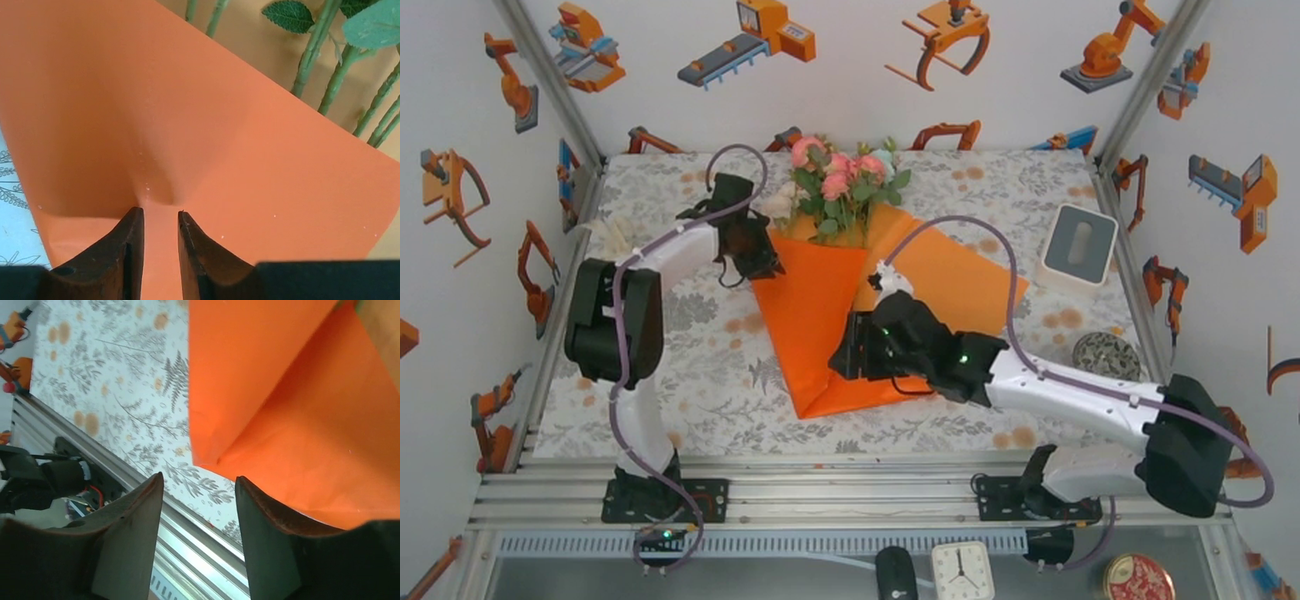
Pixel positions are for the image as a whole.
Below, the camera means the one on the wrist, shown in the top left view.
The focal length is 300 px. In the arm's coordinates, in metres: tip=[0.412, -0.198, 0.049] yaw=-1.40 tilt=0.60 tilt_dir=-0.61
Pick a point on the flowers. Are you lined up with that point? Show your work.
Flowers: pixel (291, 15)
Where the gripper would land if it went straight down: (143, 195)
Offset right in the picture ~ 0.092 m
Offset up in the picture ~ 0.090 m
Picture right, in the arm's axes = (cos(yaw), sin(yaw)) = (cos(-1.40), sin(-1.40)) = (0.170, -0.985)
Picture up, in the arm's axes = (-sin(yaw), cos(yaw)) = (0.985, 0.170)
Move = offset right * picture right + offset up * picture up = 0.092 * (0.170, -0.985) + 0.090 * (0.985, 0.170) = (0.104, -0.075) m
Target = tip + move = (0.412, -0.198) + (0.104, -0.075) = (0.516, -0.273) m
Length of the move = sqrt(0.104**2 + (-0.075)**2) = 0.128 m
Lined up (within 0.02 m)? 0.128 >= 0.02, so no
